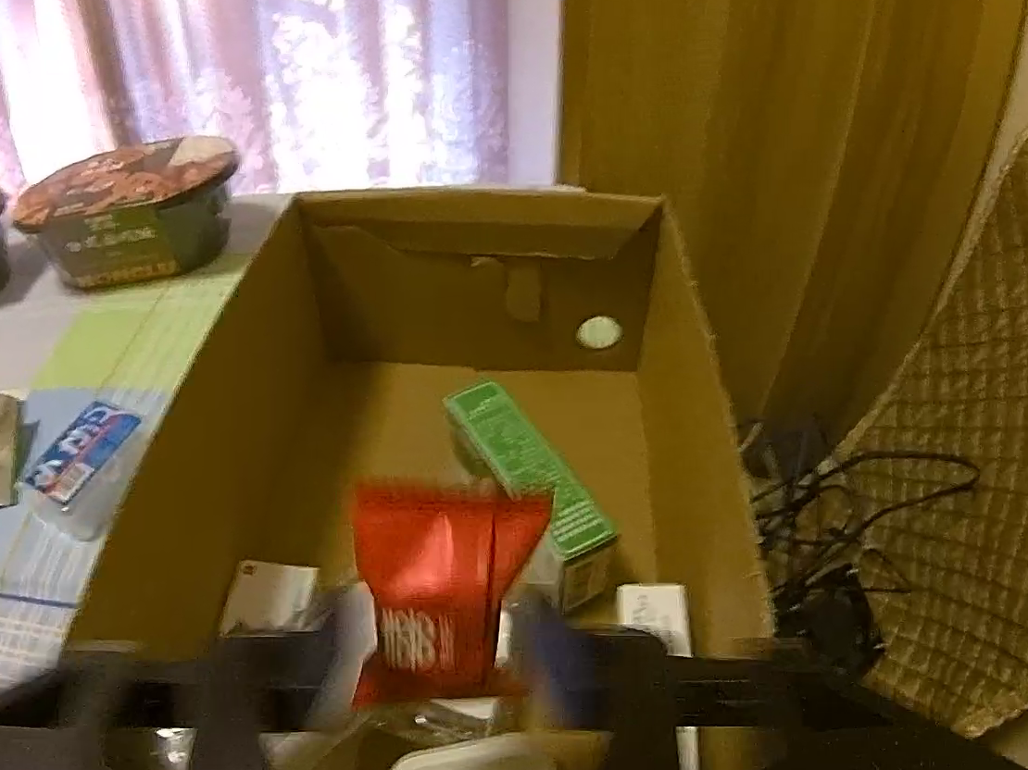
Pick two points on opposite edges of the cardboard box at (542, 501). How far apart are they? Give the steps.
Real size ≈ 12.2 cm
Edge pixels: (480, 382), (593, 597)
Size in pixels = sqrt((593 - 480)^2 + (597 - 382)^2) = 243 px
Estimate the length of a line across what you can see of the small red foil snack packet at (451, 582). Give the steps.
Real size ≈ 4.5 cm
Edge pixels: (451, 489), (451, 697)
Size in pixels = 697 - 489 = 208 px
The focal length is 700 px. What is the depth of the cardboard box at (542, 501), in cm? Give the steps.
Distance from the camera = focal length * real size / size in pixels = 700 * 12.2 / 243 = 35.1 cm
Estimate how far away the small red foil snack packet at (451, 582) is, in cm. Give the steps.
Distance from the camera = focal length * real size / size in pixels = 700 * 4.5 / 208 = 15.1 cm
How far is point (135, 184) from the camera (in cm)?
49.9
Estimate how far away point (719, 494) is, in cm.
23.8
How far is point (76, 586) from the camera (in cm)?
35.2
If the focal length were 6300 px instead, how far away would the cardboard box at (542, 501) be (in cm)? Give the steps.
Distance from the camera = focal length * real size / size in pixels = 6300 * 12.2 / 243 = 316.3 cm
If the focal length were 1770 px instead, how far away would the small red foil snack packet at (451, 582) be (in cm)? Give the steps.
Distance from the camera = focal length * real size / size in pixels = 1770 * 4.5 / 208 = 38.3 cm
